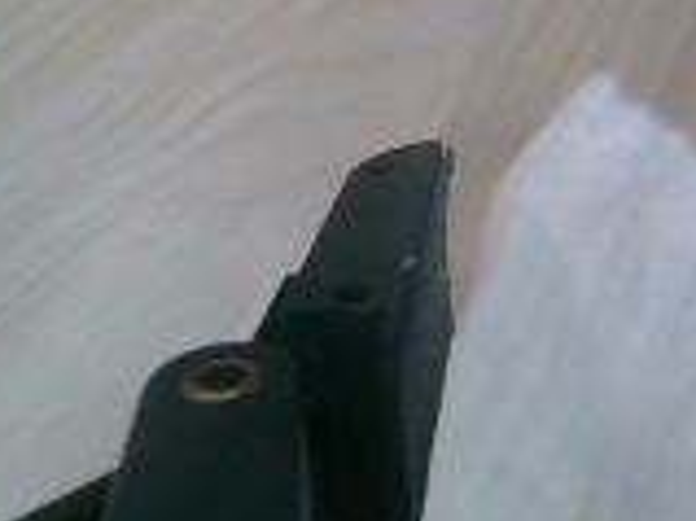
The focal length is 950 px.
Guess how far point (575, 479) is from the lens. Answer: 176 millimetres.
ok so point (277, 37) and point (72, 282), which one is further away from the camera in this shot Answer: Point (277, 37).
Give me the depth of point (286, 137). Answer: 191 millimetres.
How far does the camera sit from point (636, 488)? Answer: 177 millimetres.
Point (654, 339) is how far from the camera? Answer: 191 millimetres.
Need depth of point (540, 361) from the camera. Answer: 184 millimetres.
